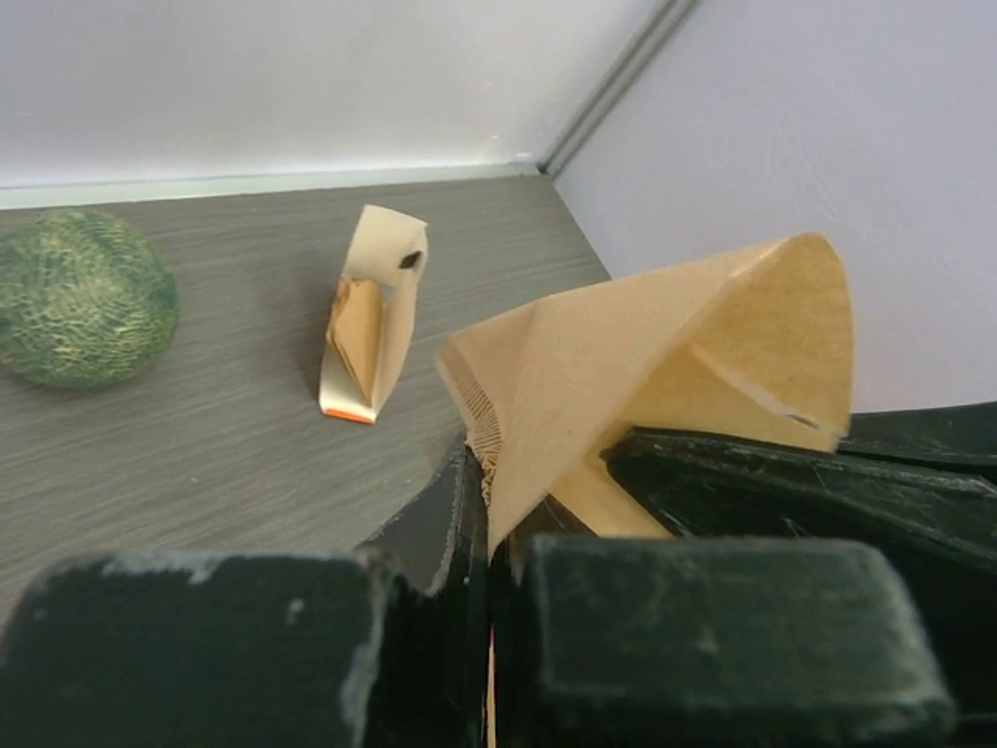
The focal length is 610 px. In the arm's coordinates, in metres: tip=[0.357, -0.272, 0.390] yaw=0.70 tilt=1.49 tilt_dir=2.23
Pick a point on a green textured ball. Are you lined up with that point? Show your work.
Green textured ball: at (78, 298)
Spot straight below the gripper: (235, 675)
Gap right in the image ~ -0.153 m
Gap up in the image ~ 0.185 m
Image right, in the arm's axes = (cos(yaw), sin(yaw)) = (cos(0.70), sin(0.70)) = (0.765, 0.644)
Image up, in the arm's axes = (-sin(yaw), cos(yaw)) = (-0.644, 0.765)
Move = gap right * image right + gap up * image up = -0.153 * (0.765, 0.644) + 0.185 * (-0.644, 0.765) = (-0.236, 0.043) m
New position = tip + move = (0.357, -0.272) + (-0.236, 0.043) = (0.121, -0.229) m
Distance to move = sqrt((-0.236)**2 + 0.043**2) = 0.240 m
Lined up (within 0.02 m)? 0.240 >= 0.02, so no
